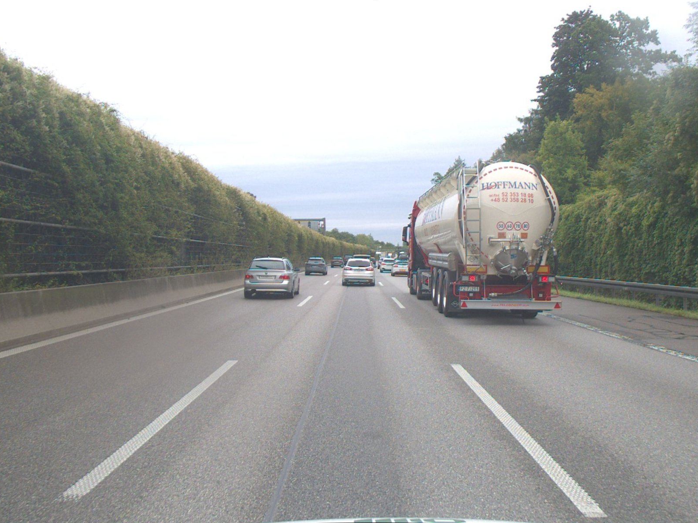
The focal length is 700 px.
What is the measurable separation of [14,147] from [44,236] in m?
2.13

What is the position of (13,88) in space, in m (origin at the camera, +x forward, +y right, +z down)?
(13.15, -6.16, -3.04)

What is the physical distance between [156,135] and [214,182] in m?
9.29

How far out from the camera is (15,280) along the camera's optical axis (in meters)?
13.7

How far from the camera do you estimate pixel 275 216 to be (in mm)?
54268

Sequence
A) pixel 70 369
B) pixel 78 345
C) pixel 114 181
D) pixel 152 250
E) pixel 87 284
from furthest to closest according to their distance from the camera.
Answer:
pixel 152 250 → pixel 114 181 → pixel 87 284 → pixel 78 345 → pixel 70 369

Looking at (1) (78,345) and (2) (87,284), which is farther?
(2) (87,284)

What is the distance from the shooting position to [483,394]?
313 inches

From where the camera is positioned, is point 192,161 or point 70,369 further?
point 192,161

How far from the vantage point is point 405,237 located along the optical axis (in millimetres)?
30816

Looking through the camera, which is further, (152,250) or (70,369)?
(152,250)

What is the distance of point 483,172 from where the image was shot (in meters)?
15.7

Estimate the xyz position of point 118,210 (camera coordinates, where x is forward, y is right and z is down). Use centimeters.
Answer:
(1905, -616, -130)

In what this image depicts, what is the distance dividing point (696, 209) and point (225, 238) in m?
21.3

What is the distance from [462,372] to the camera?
9.35 meters

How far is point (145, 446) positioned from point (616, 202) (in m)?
28.8

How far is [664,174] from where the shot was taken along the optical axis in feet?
77.0

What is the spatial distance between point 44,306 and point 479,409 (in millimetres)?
9467

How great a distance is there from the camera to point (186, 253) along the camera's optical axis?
94.1 ft

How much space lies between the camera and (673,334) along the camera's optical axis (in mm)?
14363

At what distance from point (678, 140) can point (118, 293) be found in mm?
19137

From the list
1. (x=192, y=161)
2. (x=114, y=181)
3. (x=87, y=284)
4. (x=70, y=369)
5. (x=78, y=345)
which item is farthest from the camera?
(x=192, y=161)

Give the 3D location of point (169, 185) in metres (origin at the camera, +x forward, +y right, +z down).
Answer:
(23.71, -5.98, -2.42)
